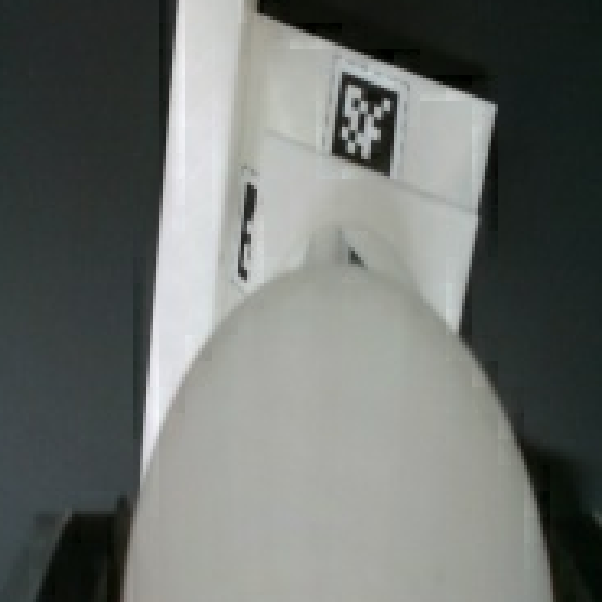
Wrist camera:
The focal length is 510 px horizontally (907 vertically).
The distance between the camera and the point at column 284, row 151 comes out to 131 mm.
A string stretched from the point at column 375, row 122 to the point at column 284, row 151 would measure 52 mm.
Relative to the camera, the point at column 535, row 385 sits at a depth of 200 mm.
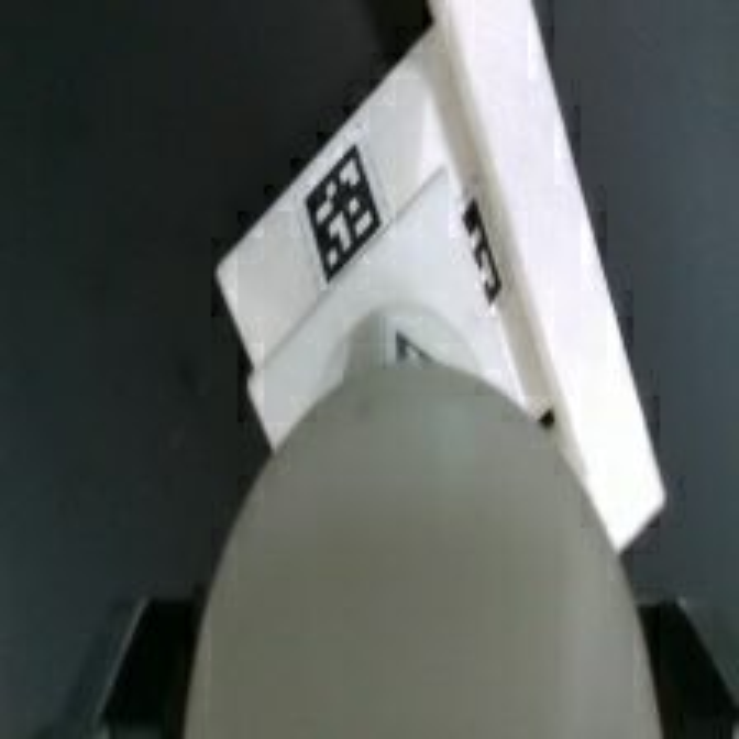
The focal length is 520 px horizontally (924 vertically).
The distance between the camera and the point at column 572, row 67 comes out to 178 mm.
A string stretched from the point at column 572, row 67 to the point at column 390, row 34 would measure 62 mm.
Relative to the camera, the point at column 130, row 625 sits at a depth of 85 mm.
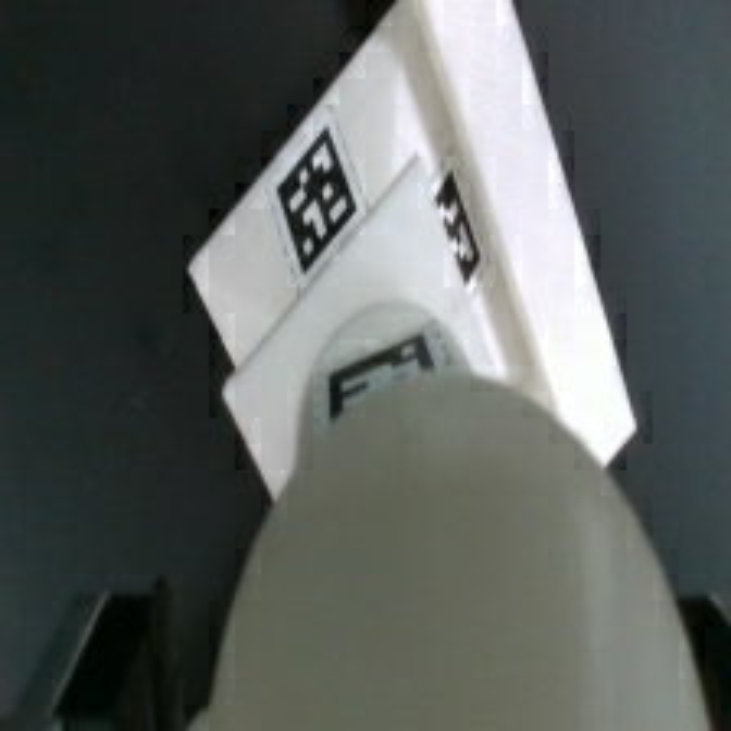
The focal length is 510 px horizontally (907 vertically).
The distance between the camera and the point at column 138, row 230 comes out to 176 mm.
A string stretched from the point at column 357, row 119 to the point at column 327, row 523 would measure 107 mm.
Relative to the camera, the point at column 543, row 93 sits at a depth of 177 mm.
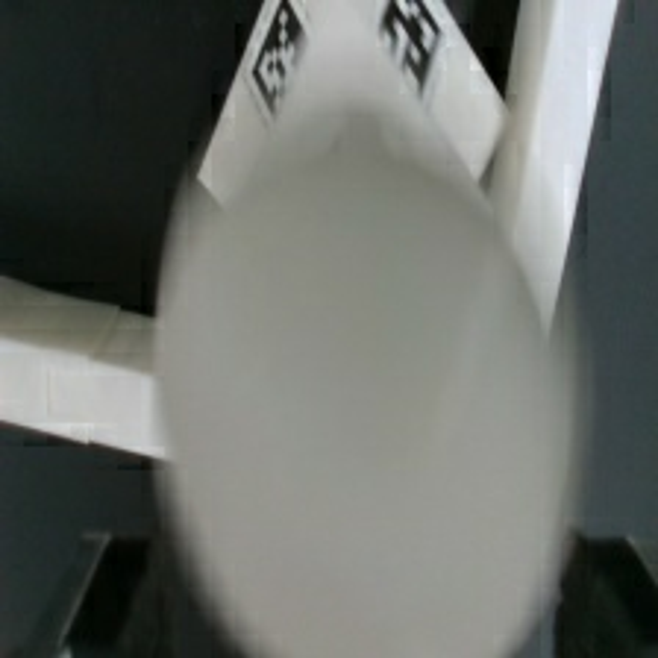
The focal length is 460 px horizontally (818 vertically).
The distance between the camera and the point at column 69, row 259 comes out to 197 mm.
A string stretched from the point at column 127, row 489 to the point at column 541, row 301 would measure 188 mm.
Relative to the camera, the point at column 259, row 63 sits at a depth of 169 mm.
